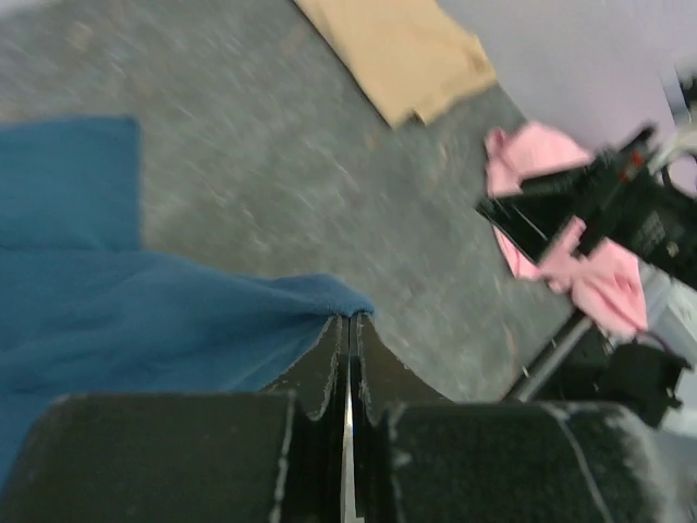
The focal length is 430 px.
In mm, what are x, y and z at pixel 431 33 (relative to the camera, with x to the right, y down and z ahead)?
(113, -336, 619)

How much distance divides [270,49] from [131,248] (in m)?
0.310

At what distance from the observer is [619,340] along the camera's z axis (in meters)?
0.621

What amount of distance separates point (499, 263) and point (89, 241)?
0.494 metres

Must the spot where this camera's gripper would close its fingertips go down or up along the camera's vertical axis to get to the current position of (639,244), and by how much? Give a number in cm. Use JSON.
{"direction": "up", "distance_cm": 3.3}

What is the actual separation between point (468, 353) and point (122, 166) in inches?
18.12

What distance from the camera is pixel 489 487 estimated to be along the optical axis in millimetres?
30

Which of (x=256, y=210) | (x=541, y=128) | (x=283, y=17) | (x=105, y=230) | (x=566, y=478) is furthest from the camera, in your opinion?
(x=541, y=128)

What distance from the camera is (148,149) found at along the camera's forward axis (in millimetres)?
469

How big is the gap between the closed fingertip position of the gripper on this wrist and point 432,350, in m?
0.403

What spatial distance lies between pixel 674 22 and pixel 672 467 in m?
0.597

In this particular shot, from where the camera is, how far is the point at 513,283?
0.593m

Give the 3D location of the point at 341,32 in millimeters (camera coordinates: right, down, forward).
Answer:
(-17, -304, 558)

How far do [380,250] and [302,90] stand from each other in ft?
0.754

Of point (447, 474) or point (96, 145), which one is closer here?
point (447, 474)

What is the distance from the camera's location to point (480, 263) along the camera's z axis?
583mm

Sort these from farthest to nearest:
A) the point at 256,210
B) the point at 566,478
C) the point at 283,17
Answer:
the point at 283,17, the point at 256,210, the point at 566,478

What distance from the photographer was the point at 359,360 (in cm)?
9.5

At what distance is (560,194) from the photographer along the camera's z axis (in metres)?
0.314

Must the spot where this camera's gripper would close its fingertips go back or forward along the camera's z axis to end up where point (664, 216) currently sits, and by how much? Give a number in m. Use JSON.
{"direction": "forward", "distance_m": 0.149}

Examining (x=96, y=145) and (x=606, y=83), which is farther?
(x=606, y=83)

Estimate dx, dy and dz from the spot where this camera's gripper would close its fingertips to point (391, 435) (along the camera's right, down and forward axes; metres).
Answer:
(0.005, -0.005, -0.116)

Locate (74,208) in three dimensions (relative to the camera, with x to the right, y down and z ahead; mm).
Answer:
(-273, -53, 412)

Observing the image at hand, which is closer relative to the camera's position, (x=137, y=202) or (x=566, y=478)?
(x=566, y=478)

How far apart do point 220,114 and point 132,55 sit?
117 millimetres

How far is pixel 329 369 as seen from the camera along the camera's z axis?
89mm

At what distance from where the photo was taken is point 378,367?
3.56 inches
